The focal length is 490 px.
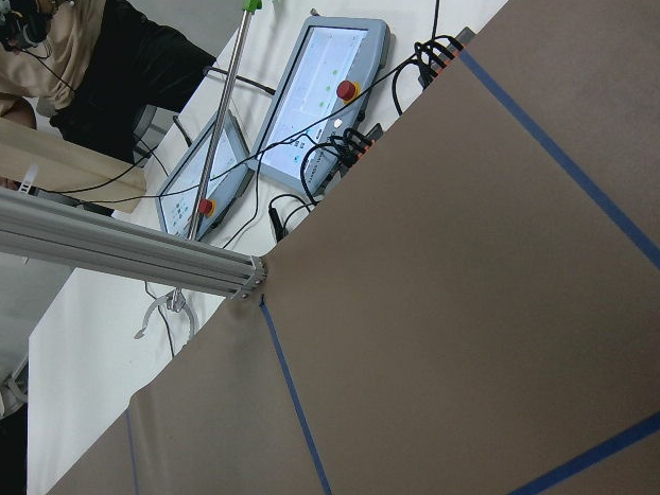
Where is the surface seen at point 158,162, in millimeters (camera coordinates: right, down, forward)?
(-442, -219, 1264)

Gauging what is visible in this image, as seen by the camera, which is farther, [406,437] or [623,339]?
[406,437]

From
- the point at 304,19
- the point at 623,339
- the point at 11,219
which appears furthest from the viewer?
the point at 304,19

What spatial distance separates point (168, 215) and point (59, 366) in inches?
26.51

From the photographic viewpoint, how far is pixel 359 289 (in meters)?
0.570

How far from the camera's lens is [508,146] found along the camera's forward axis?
0.480m

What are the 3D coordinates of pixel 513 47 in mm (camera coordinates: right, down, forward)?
(187, -205, 502)

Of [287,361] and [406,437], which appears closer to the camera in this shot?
[406,437]

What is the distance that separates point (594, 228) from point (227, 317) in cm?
50.9

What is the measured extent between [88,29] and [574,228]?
1.475m

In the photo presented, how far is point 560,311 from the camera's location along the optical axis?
412 millimetres

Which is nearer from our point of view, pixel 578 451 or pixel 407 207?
pixel 578 451

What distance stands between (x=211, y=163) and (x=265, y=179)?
0.433 ft

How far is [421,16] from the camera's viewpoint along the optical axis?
74.3 cm

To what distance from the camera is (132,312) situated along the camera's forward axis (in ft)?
3.889

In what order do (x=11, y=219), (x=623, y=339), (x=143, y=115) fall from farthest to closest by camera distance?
(x=143, y=115) > (x=11, y=219) > (x=623, y=339)

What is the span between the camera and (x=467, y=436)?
44.2cm

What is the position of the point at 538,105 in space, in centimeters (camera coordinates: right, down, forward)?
(19.9, -13.6, 46.8)

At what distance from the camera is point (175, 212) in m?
1.089

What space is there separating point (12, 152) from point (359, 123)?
0.819 metres

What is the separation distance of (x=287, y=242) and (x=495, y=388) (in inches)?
13.44

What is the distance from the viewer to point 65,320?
147.7 cm

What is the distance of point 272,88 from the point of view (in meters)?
0.982
